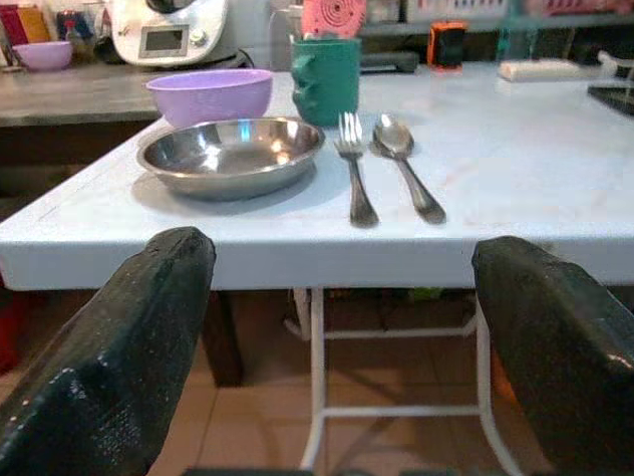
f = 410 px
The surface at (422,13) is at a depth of eighty-six centimetres.
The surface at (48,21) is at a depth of one hundred sixteen centimetres.
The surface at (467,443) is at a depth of eighty-eight centimetres.
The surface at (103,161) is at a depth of forty-three centimetres.
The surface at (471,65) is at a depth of eighty-five centimetres.
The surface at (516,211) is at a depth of twenty-nine centimetres.
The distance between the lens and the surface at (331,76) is forty-five centimetres.
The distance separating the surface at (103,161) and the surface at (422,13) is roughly seventy-four centimetres.
